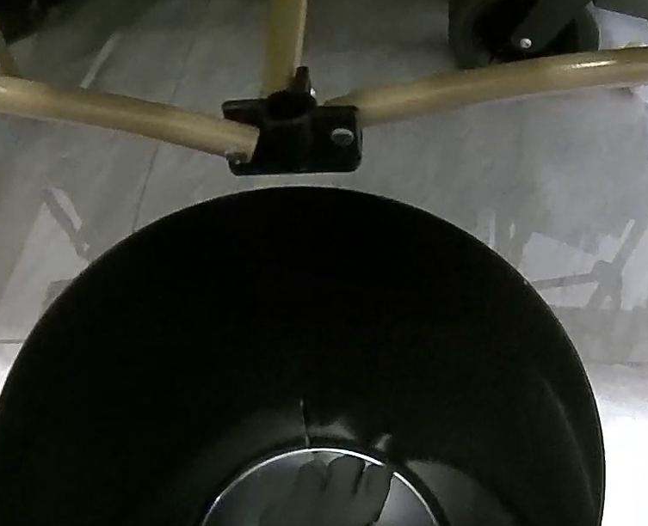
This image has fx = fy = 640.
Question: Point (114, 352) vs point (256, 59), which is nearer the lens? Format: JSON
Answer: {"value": "point (114, 352)"}

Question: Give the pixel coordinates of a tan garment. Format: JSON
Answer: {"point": null}

